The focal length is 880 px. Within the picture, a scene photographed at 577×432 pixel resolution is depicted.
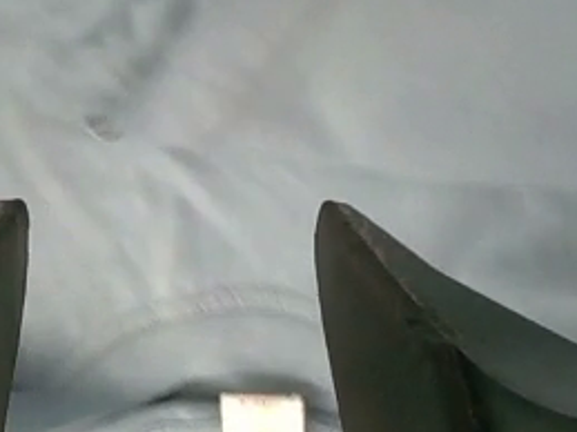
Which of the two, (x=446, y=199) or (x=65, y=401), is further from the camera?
(x=65, y=401)

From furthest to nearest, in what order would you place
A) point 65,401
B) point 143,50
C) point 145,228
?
1. point 65,401
2. point 145,228
3. point 143,50

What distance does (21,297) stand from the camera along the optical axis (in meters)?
0.145

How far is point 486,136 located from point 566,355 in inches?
6.06

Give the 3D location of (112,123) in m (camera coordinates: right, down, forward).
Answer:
(-0.055, -0.029, 0.266)

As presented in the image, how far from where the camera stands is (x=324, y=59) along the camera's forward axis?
24.7 cm

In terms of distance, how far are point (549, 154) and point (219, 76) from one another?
92mm

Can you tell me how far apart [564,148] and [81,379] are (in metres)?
0.176

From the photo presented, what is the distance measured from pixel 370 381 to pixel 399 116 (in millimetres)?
142

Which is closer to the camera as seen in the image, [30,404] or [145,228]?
[145,228]

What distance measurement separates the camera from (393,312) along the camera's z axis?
0.341 ft

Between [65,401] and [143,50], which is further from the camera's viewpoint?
[65,401]

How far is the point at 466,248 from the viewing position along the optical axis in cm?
26.7

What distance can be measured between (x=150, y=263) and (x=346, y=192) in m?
0.068

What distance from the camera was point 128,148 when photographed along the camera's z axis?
269 mm

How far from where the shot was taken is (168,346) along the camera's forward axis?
29.4cm

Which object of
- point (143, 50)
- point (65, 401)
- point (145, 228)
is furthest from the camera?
point (65, 401)

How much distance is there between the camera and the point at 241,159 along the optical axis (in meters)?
0.264

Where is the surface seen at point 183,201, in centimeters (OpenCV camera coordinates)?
(-3.3, -0.5, 27.2)

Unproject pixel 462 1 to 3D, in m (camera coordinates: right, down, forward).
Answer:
(0.044, -0.055, 0.222)

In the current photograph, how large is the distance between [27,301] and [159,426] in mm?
61

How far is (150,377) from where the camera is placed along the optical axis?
0.983 feet

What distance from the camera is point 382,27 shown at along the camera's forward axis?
23.4cm
